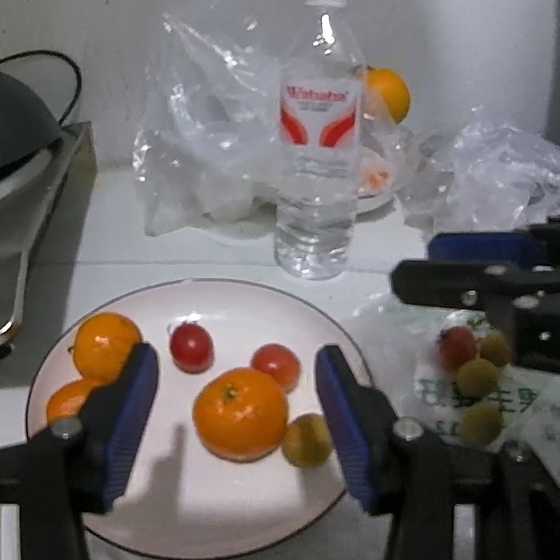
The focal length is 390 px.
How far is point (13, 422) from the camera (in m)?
0.191
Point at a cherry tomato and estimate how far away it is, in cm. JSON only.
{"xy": [191, 346], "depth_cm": 20.9}
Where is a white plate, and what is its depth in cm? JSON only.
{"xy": [191, 504], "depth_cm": 15.0}
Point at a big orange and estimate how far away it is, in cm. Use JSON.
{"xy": [241, 412], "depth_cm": 15.4}
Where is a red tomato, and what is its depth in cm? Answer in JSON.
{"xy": [273, 358], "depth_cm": 19.7}
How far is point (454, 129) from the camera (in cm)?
64.8
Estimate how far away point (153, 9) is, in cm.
46.5
